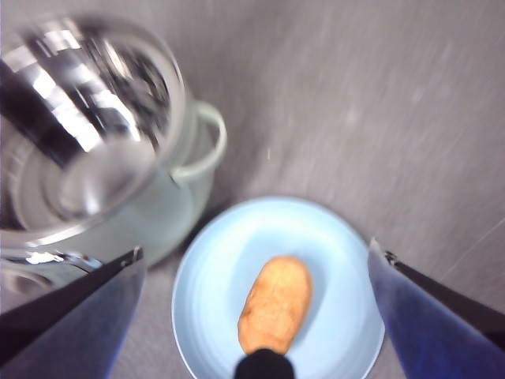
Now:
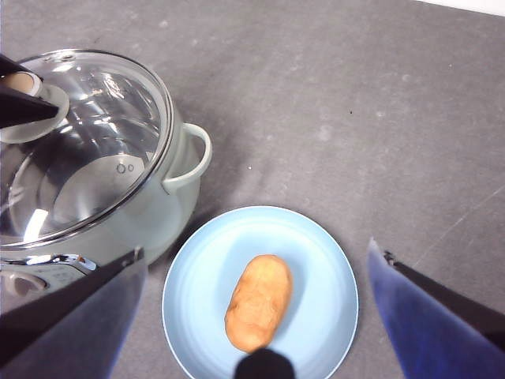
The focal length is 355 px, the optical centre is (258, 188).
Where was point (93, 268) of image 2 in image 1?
[97, 265]
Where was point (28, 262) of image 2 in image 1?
[30, 261]
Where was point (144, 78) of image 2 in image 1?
[154, 55]
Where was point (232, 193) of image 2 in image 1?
[249, 182]
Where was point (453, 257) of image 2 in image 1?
[493, 262]
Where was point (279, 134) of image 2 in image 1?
[302, 118]
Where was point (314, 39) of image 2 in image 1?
[343, 10]
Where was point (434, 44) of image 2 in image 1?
[478, 18]
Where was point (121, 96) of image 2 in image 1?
[130, 75]
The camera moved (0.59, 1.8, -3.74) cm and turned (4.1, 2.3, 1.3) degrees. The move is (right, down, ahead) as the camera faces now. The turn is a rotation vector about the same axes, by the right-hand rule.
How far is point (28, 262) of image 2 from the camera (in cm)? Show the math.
Same point in image 1: (30, 261)
Lens distortion: small
Without the rotation = (30, 261) rotated by (-4.1, -2.3, -1.3) degrees = (7, 296)
Disparity in y = 296 - 262 = 34 px
Pixels from centre = 296 - 188 = 108 px
Depth = (focal length · move down - pixels from centre · move ahead) / disparity = (355 · 1.8 - 108 · (-3.74)) / 34 = (639 - (-403.92)) / 34 = 1042.92 / 34 = 30.7 cm
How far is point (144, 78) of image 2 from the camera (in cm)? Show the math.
Same point in image 1: (154, 55)
Lens distortion: small
Without the rotation = (154, 55) rotated by (-4.1, -2.3, -1.3) degrees = (138, 84)
Disparity in x = 138 - 144 = -6 px, too small to triangulate
Depth ≈ 37.8 cm
